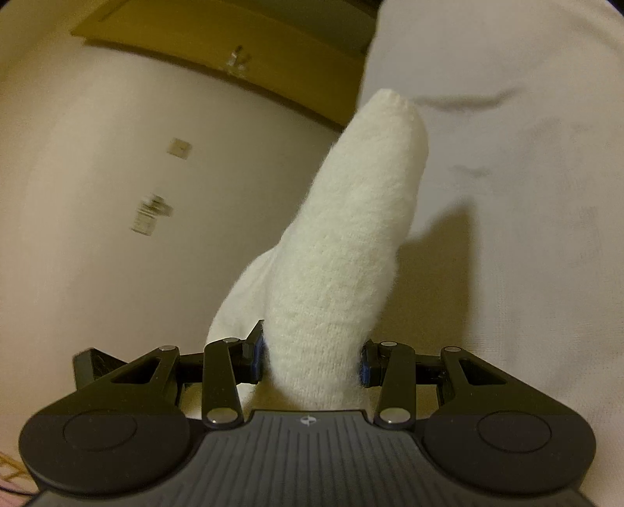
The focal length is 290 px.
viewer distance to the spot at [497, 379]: 2.7 inches
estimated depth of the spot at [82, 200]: 33.2 inches
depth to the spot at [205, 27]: 35.5 inches
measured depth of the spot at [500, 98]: 8.8 inches
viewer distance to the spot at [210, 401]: 2.5 inches
